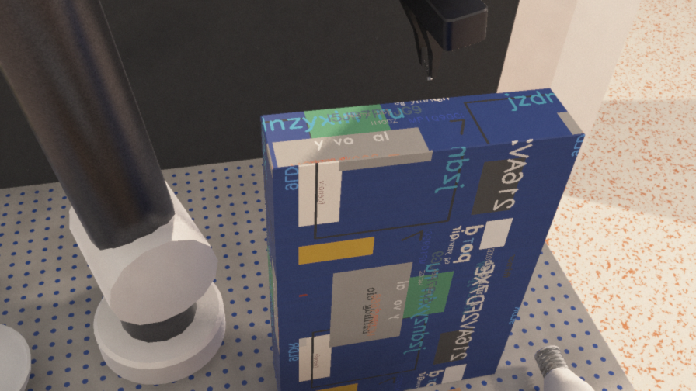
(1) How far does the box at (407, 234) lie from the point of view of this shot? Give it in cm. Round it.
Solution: Approximately 48 cm.
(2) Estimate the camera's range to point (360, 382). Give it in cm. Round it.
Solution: Approximately 61 cm.
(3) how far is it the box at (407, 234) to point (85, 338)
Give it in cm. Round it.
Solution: Approximately 37 cm.
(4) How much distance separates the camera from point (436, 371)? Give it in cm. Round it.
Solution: Approximately 63 cm.
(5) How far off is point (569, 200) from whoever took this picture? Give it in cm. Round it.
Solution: Approximately 193 cm.
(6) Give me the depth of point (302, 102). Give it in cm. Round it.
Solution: Approximately 83 cm.
